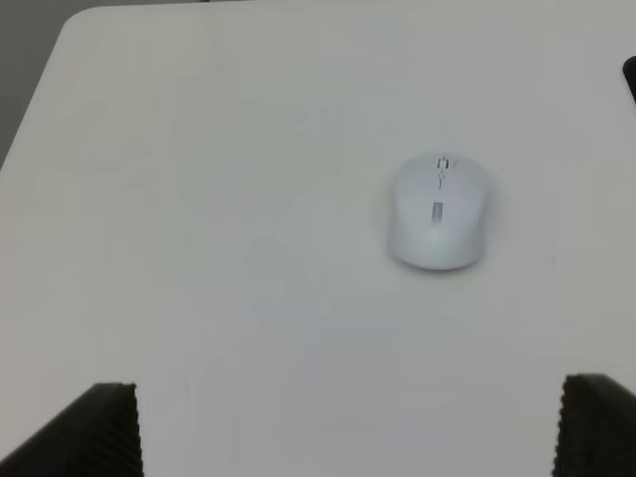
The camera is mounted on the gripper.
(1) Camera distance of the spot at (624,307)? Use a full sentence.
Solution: The range from the camera to the spot at (624,307) is 44.7 cm.
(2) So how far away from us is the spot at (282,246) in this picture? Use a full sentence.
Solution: From where the picture was taken, the spot at (282,246) is about 48.9 cm away.
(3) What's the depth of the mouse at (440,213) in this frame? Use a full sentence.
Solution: From the lens, the mouse at (440,213) is about 47.8 cm away.
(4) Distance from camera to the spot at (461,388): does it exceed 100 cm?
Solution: No.
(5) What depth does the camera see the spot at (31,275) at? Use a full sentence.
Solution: The distance between the lens and the spot at (31,275) is 48.5 cm.
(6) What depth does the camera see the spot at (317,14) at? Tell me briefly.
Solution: The depth at the spot at (317,14) is 65.3 cm.
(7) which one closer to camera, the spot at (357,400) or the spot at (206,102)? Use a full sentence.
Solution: The spot at (357,400) and the spot at (206,102) differ in depth, and the closer of them is the spot at (357,400).
